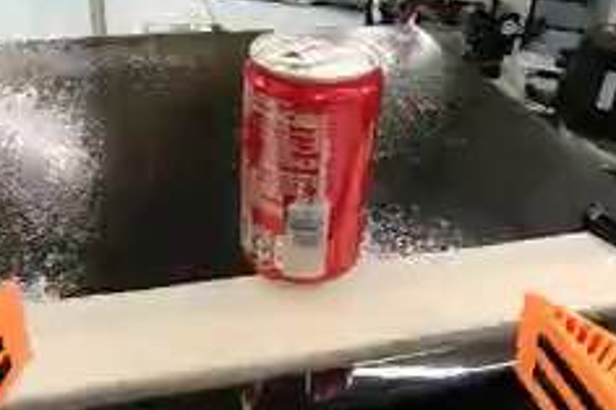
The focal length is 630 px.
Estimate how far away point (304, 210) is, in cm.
26.3
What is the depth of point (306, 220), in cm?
26.6
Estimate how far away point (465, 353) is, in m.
0.27
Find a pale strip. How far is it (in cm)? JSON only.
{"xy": [82, 351], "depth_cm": 25.0}
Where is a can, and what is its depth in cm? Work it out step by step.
Pixel: (311, 199)
Edge pixels: (242, 151), (371, 165)
Apparent size = √((371 - 242)² + (165 - 151)²) = 130 px
Physical size ≈ 5.5 cm
Depth = focal length · physical size / apparent size = 630 · 5.5 / 130 = 26.7 cm
